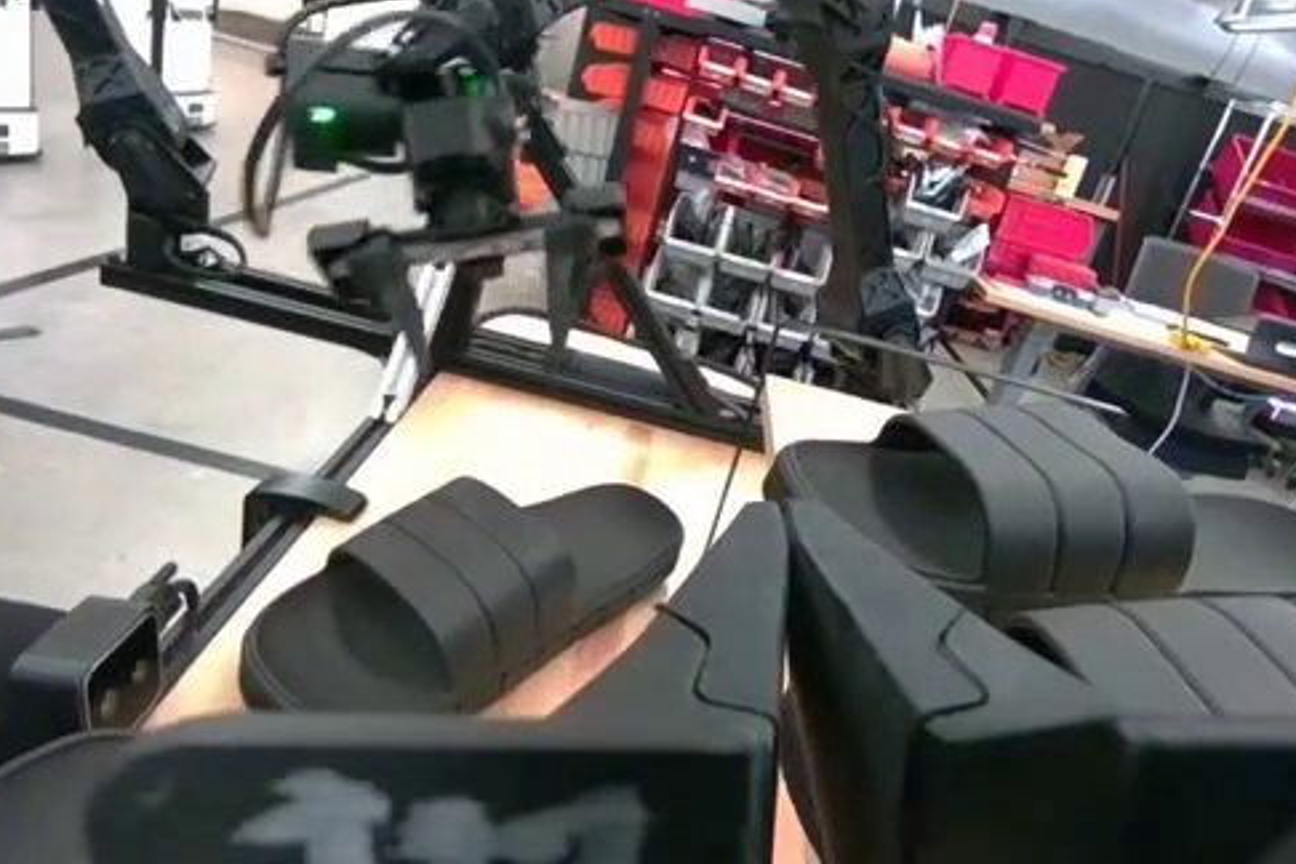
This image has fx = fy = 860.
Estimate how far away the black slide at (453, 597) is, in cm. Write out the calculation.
Real size ≈ 9.5 cm
Endpoints: (396, 514), (512, 683)
Apparent size = √((512 - 396)² + (683 - 514)²) = 205 px
Distance from the camera = focal length × real size / apparent size = 860 × 9.5 / 205 = 39.9 cm
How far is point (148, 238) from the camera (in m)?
0.66
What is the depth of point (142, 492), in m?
1.76
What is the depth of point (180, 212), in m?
0.66
